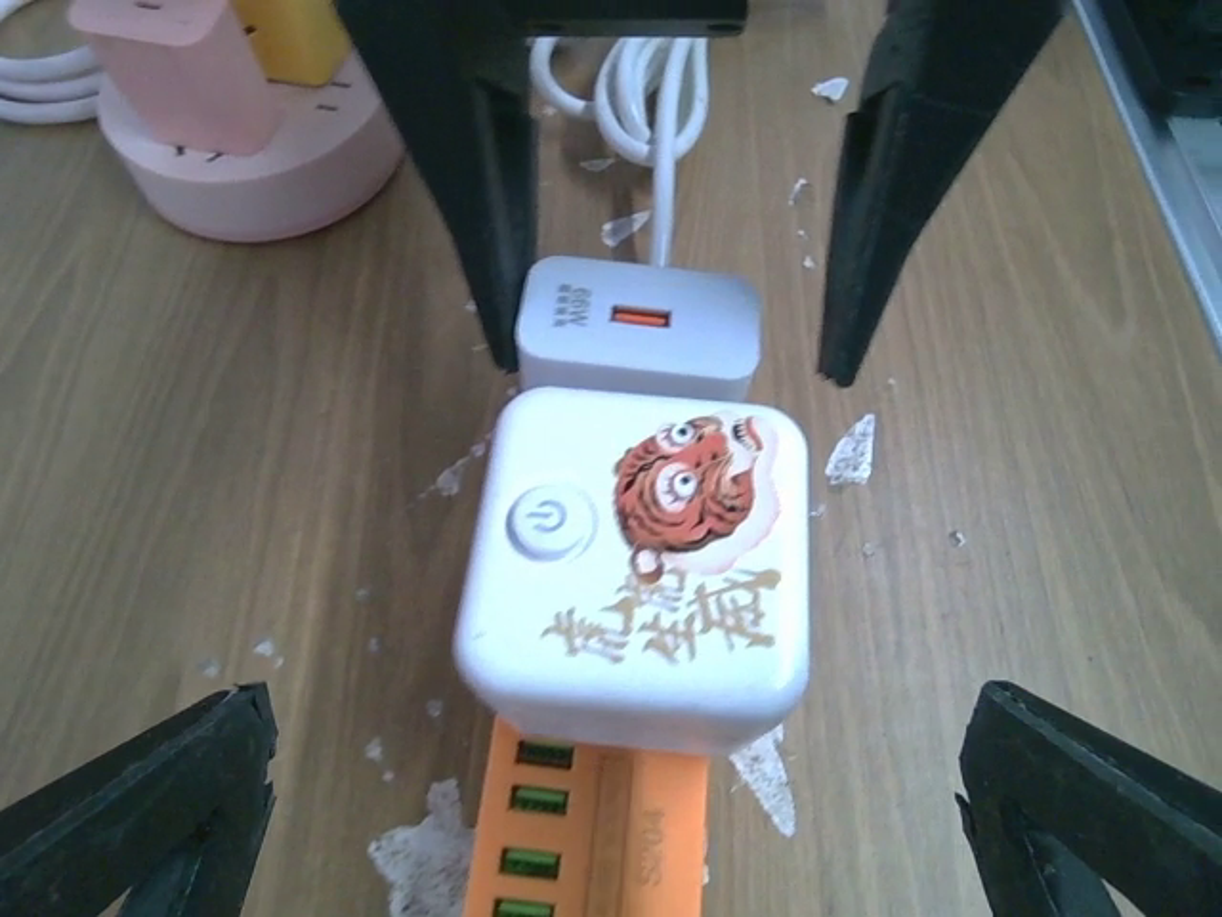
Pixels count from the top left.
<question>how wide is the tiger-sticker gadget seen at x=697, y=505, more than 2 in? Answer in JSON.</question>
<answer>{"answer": false}</answer>
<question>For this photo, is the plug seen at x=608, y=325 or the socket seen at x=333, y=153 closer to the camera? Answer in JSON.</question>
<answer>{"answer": "plug"}</answer>
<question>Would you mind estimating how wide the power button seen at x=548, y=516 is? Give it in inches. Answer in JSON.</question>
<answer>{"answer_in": 0.6}</answer>
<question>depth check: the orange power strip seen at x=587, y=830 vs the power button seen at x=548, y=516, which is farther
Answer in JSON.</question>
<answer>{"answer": "orange power strip"}</answer>
